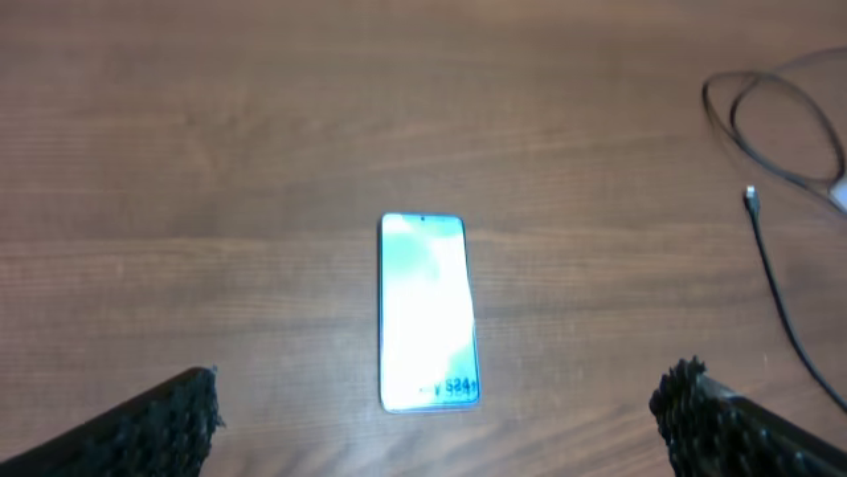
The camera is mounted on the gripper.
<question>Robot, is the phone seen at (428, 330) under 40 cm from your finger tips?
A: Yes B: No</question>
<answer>A</answer>
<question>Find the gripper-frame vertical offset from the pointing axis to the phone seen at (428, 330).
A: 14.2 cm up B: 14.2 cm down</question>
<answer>B</answer>
